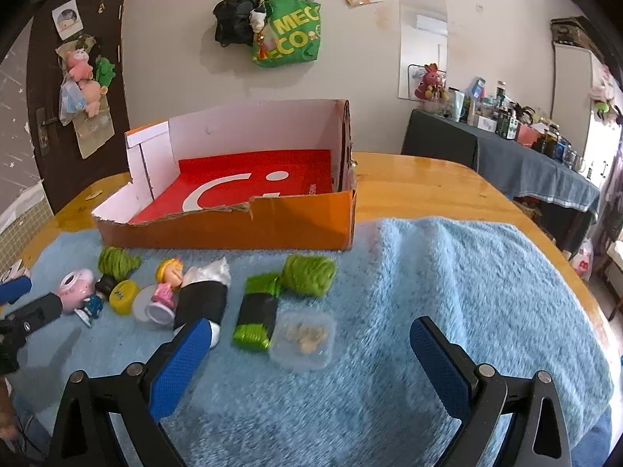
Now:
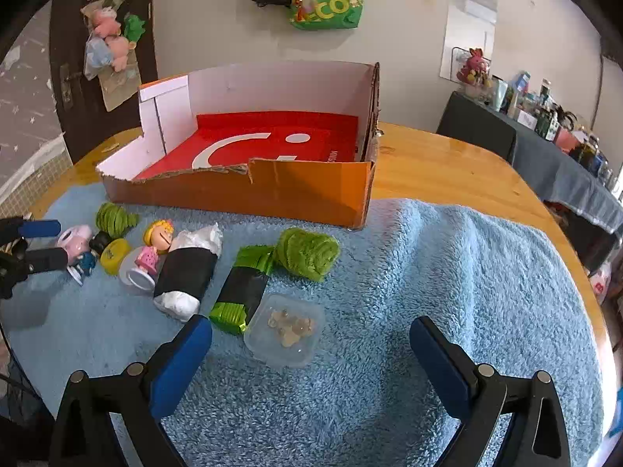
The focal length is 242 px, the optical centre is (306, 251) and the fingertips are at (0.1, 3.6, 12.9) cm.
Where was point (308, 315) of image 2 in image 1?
[320, 325]
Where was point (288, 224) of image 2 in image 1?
[286, 253]
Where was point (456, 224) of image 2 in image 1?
[432, 232]
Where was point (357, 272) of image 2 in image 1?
[353, 285]
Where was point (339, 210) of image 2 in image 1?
[330, 235]
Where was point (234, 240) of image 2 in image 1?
[239, 272]
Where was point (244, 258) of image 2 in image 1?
[253, 285]
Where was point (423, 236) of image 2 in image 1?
[404, 247]
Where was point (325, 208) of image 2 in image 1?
[317, 235]
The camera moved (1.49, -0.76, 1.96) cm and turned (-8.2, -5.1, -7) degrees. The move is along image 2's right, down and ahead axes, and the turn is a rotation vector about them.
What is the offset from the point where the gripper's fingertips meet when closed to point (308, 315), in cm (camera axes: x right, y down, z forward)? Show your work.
Match in image 1: (320, 325)
Lens distortion: small
With the camera's turn undone = (320, 325) rotated by (8.2, 5.1, 7) degrees = (334, 291)
Disparity in x = 334 - 308 = 26 px
Pixels from centre = 334 - 306 = 28 px
Depth = (focal length * move right - pixels from centre * move ahead) / disparity = (242 * 1.49 - 28 * 1.96) / 26 = (360.58 - 54.88) / 26 = 305.7 / 26 = 11.8 cm
Right of the camera = (x - centre x) * depth / focal length = (308 - 306) * 11.8 / 242 = 0.1 cm
Down from the camera = (y - centre y) * depth / focal length = (315 - 251) * 11.8 / 242 = 3.1 cm
Offset = (right, down, depth) - fingertips = (0.1, 3.1, 11.8) - (0.1, 3.6, 12.9) = (0.0, -0.5, -1.1) cm
Between the fingers? yes
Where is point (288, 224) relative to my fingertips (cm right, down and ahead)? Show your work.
Match in image 1: (286, 253)
Lens distortion: small
With the camera's turn undone = (286, 253) rotated by (8.2, 5.1, 7) degrees = (310, 217)
Disparity in x = 310 - 288 = 22 px
Pixels from centre = 310 - 306 = 4 px
Depth = (focal length * move right - pixels from centre * move ahead) / disparity = (242 * 1.49 - 4 * 1.96) / 22 = (360.58 - 7.84) / 22 = 352.74 / 22 = 16.0 cm
Right of the camera = (x - centre x) * depth / focal length = (288 - 306) * 16.0 / 242 = -1.2 cm
Down from the camera = (y - centre y) * depth / focal length = (224 - 251) * 16.0 / 242 = -1.8 cm
Offset = (right, down, depth) - fingertips = (-1.2, -1.8, 16.0) - (0.1, 3.6, 12.9) = (-1.3, -5.4, 3.1) cm
Between the fingers? no
